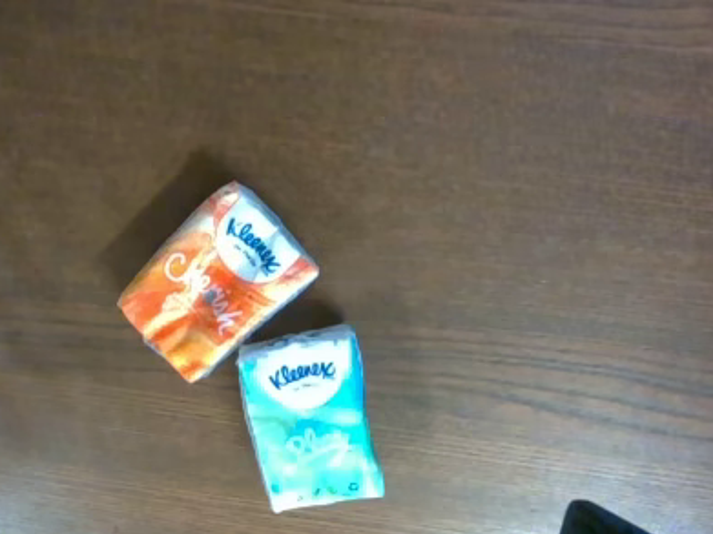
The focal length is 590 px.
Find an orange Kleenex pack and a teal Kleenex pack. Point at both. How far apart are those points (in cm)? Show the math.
Orange Kleenex pack: pixel (228, 270), depth ≈ 25.3 cm
Teal Kleenex pack: pixel (301, 374), depth ≈ 25.1 cm
Gap in the image plane ≈ 5.4 cm
Depth gap = 25.3 − 25.1 = 0.2 cm
Distance = √(gap in the image plane² + depth gap²) = √(5.4² + 0.2²) = 5.4 cm
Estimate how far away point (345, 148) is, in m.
0.262
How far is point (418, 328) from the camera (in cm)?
27.4
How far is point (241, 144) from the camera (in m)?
0.265
